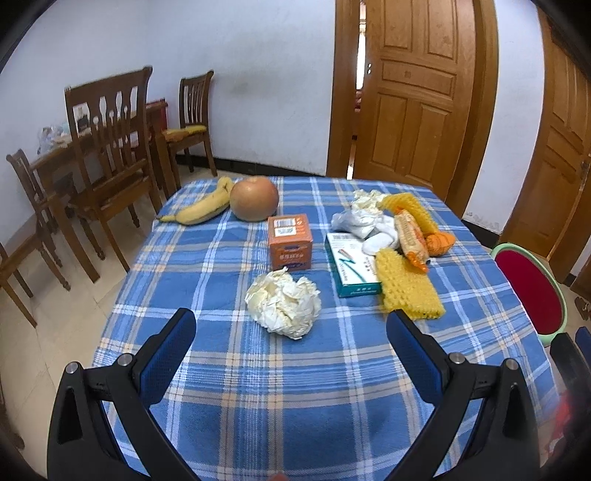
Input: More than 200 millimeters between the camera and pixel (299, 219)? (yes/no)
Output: yes
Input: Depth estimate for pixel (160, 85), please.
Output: 1511 millimeters
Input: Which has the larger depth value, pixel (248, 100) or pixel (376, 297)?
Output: pixel (248, 100)
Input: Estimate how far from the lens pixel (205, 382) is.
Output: 158 millimeters
